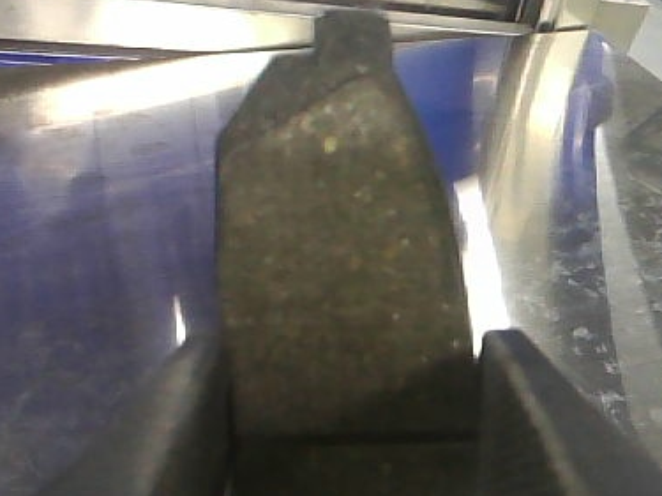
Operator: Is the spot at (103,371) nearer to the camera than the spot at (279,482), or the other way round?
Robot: Weighing the spot at (279,482) against the spot at (103,371) for camera distance, the nearer is the spot at (279,482).
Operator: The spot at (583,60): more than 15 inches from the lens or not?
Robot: yes
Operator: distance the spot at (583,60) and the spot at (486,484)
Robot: Measured in 3D, the distance from the spot at (583,60) to the spot at (486,484) is 28.8 inches.
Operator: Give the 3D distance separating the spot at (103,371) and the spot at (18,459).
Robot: As the crow flies, the spot at (103,371) to the spot at (18,459) is 2.2 inches.
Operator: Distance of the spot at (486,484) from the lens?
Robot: The camera is separated from the spot at (486,484) by 4.4 inches.
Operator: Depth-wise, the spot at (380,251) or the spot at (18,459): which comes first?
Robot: From the camera's viewpoint, the closer of the spot at (380,251) and the spot at (18,459) is the spot at (380,251).
